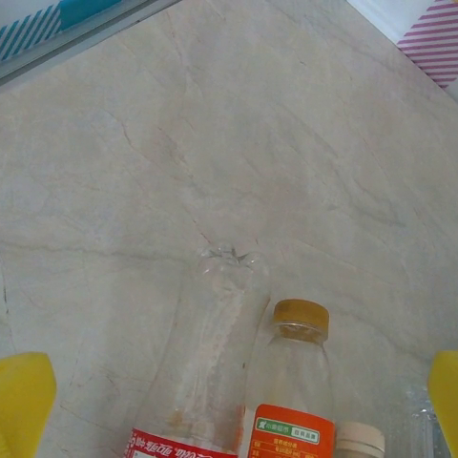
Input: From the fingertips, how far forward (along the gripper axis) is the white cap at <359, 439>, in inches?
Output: 4 in.
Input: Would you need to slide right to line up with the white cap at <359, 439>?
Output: Yes.
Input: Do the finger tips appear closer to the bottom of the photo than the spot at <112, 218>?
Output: Yes.
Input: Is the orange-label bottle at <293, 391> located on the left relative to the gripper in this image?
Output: No.
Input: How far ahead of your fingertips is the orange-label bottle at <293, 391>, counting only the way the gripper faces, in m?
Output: 0.10 m.
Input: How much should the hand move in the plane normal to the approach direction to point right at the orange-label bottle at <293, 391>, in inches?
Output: 1 in to the right, 5 in down.
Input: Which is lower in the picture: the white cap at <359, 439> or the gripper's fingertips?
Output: The white cap at <359, 439>.
